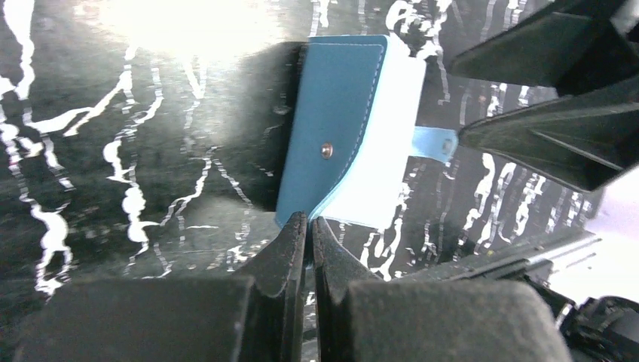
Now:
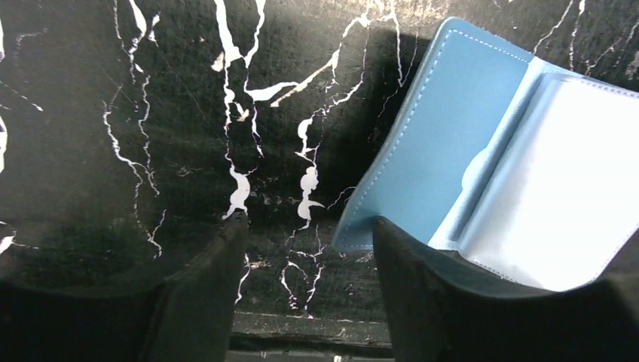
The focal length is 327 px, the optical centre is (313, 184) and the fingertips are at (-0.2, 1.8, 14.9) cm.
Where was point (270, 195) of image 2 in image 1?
[93, 227]
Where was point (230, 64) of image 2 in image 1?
[2, 97]
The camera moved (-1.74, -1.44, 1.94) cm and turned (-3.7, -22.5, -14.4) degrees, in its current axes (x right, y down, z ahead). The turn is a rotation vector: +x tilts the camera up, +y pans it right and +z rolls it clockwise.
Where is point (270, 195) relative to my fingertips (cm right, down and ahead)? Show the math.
Match in image 1: (93, 227)
Lens distortion: small
With the camera's turn undone = (93, 227) rotated by (3.7, 22.5, 14.4) degrees = (245, 168)
Disparity in y = 168 − 195 = -27 px
Pixels from centre = 168 − 184 = -16 px
Depth = (focal length × move down − pixels from centre × move ahead) / disparity = (327 × (-1.44) − (-16) × 1.94) / (-27) = (-470.88 − (-31.04)) / (-27) = -439.84 / (-27) = 16.3 cm
Right of the camera = (x − centre x) × depth / focal length = (270 − 313) × 16.3 / 327 = -2.1 cm
Down from the camera = (y − centre y) × depth / focal length = (195 − 184) × 16.3 / 327 = 0.5 cm
From the fingertips = (right, down, depth) − fingertips = (-2.1, 0.5, 16.3) − (-0.2, 1.8, 14.9) = (-1.9, -1.3, 1.4) cm
Is that point where the fingertips would close? no
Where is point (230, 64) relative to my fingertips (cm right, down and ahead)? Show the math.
Match in image 1: (2, 97)
Lens distortion: small, but the parallax is too slight for a reliable depth
Depth by eye ≈ 13.4 cm
Right of the camera = (x − centre x) × depth / focal length = (230 − 313) × 13.4 / 327 = -3.4 cm
Down from the camera = (y − centre y) × depth / focal length = (64 − 184) × 13.4 / 327 = -4.9 cm
From the fingertips = (right, down, depth) − fingertips = (-3.4, -4.9, 13.4) − (-0.2, 1.8, 14.9) = (-3.2, -6.7, -1.5) cm
Is that point where the fingertips would close? no
